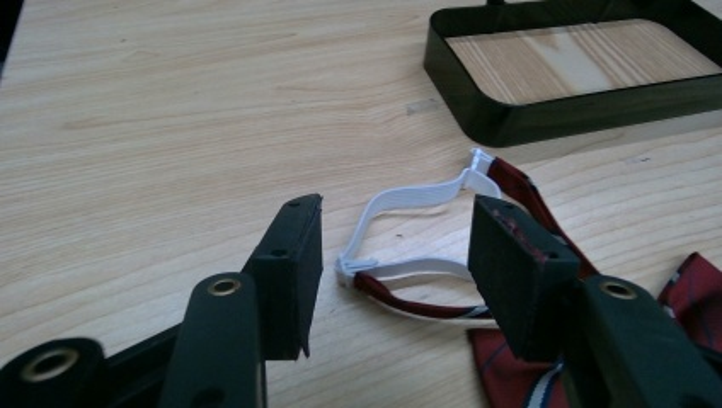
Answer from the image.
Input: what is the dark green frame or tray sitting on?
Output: it's sitting on a light wooden table.
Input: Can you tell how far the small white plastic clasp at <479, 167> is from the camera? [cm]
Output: The camera is 18.8 centimetres from the small white plastic clasp at <479, 167>.
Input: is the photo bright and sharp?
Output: it's fairly evenly lit but a bit soft and grainy.
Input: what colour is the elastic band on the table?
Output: white
